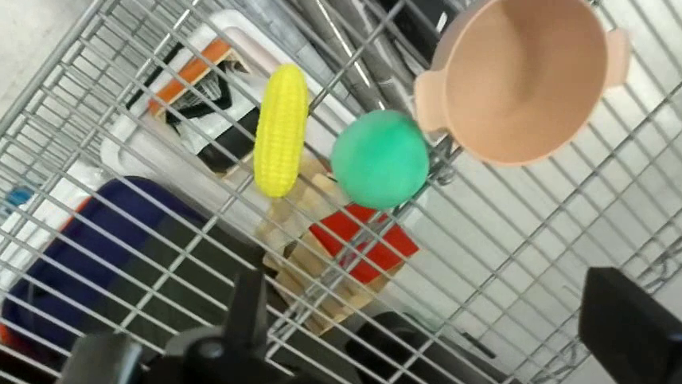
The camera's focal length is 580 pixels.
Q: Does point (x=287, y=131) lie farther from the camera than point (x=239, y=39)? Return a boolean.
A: false
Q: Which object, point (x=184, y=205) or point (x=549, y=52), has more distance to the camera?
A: My answer is point (x=184, y=205).
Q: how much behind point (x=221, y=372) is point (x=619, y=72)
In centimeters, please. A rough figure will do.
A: Estimated 31 cm.
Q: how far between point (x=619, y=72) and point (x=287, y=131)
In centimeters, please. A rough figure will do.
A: Best guess: 24 cm.
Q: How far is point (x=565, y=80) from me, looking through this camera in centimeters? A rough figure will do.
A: I'd say 43 cm.
